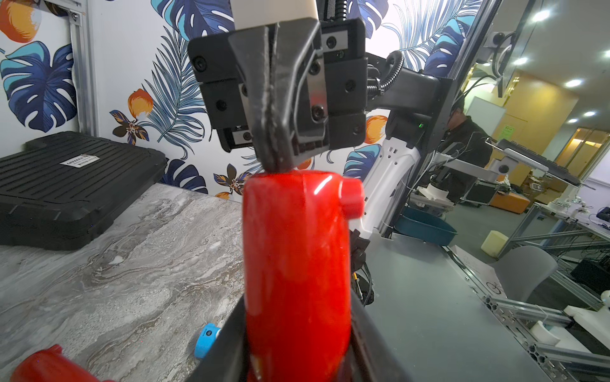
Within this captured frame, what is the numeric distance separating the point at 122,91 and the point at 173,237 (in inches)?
17.77

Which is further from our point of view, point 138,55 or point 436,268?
point 436,268

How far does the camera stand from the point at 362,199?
0.230ft

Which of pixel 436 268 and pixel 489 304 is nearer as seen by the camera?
pixel 489 304

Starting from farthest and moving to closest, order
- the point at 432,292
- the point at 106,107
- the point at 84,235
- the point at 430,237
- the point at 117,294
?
the point at 430,237, the point at 106,107, the point at 432,292, the point at 84,235, the point at 117,294

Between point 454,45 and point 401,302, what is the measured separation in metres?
0.644

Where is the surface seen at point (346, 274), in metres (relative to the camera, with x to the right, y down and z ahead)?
(0.015, 0.029, 0.070)

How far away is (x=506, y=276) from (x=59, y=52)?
1737 millimetres

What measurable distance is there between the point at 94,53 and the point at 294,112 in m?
0.822

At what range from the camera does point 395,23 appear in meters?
0.558

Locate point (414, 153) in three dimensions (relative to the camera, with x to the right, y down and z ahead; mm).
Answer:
(221, -49, 412)

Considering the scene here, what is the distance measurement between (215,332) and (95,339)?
157mm

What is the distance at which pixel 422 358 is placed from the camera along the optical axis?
0.398 meters

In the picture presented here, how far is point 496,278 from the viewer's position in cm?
96.0

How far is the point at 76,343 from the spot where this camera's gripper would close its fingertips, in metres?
0.382

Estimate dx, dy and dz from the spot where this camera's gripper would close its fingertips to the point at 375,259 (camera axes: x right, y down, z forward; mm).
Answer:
(218, 165, 525)

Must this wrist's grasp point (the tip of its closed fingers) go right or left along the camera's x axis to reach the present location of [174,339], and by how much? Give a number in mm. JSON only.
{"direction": "left", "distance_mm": 188}

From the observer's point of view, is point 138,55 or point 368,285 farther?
point 138,55

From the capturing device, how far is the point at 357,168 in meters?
0.716

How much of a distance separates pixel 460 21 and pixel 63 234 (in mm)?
978

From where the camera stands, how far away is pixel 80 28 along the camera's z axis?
1.794 feet

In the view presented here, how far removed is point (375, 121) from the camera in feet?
2.172

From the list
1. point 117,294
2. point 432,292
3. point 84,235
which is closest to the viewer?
point 117,294

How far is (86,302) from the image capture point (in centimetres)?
32.5

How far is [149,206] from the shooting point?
21.70 inches

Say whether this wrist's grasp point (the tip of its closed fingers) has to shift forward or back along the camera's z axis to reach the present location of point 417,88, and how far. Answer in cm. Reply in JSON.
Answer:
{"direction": "forward", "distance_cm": 22.5}

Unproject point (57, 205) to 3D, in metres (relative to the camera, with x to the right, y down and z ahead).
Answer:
(-0.423, 0.042, 0.369)
